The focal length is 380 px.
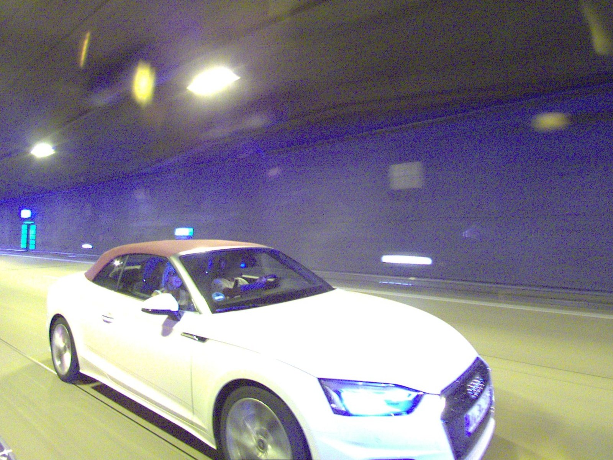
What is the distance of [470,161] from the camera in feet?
32.1

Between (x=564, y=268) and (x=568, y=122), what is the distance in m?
3.03

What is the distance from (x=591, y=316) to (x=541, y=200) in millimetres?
2961

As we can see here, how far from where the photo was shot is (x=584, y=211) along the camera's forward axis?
8.46 meters

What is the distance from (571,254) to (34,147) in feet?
58.1

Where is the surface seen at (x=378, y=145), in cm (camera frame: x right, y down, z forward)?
(206, -237, 1126)

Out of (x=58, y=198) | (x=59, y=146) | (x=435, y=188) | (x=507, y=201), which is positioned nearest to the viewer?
(x=507, y=201)

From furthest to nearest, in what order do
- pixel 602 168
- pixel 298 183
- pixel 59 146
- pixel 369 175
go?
pixel 59 146 > pixel 298 183 > pixel 369 175 > pixel 602 168

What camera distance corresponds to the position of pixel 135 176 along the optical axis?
19.1 metres

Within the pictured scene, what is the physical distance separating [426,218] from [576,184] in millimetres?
3161

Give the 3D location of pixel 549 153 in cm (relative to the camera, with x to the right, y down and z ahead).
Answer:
(528, -163, 881)

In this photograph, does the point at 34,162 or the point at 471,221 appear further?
the point at 34,162

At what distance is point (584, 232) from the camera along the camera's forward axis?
8.41m

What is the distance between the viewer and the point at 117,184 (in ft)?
67.2

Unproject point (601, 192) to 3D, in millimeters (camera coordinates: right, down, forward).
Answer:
(5969, -739, 8283)

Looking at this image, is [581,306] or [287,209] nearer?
[581,306]

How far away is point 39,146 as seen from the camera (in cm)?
1406

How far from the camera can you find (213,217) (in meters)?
15.5

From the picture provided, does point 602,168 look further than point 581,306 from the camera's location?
Yes

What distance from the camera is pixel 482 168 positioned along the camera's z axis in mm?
9563

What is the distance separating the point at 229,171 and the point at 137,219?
711cm

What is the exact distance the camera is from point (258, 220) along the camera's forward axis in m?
14.0

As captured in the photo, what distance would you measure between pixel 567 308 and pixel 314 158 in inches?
306
